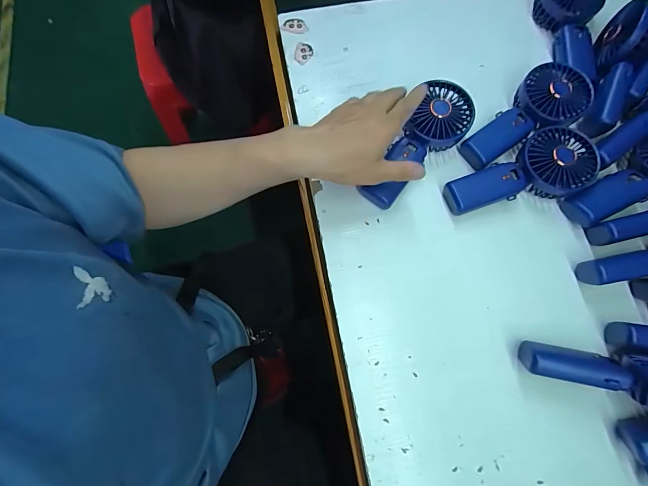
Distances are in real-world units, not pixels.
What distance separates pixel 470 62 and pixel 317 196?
0.317 m

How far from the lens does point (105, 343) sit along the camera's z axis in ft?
0.879

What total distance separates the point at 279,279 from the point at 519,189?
1.273 feet

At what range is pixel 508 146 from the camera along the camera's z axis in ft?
1.445

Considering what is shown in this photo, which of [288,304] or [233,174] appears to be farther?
[288,304]

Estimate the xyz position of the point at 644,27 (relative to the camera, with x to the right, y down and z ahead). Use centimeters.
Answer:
(41.0, -27.6, 43.0)

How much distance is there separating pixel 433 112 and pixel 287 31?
0.861ft

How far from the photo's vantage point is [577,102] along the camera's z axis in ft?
1.428

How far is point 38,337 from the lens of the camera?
216 mm

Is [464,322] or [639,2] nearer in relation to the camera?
[464,322]

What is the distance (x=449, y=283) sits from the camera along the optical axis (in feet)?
1.335

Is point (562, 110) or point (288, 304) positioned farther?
point (288, 304)

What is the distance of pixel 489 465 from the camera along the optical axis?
1.164ft

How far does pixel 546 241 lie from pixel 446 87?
0.773 ft

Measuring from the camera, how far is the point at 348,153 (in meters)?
0.338

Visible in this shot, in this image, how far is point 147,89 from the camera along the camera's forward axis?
875mm

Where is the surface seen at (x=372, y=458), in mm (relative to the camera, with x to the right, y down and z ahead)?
(51, 227, 354)

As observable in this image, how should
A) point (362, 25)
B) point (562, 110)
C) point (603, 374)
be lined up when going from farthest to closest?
point (362, 25) > point (562, 110) > point (603, 374)

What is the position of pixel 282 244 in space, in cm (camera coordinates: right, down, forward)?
(-7.6, 0.2, 61.9)

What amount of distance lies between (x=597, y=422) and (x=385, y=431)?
234mm

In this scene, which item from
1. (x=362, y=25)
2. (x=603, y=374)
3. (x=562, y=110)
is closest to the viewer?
(x=603, y=374)

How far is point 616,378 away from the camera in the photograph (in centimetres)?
33.0

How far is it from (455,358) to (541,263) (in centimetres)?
16.4
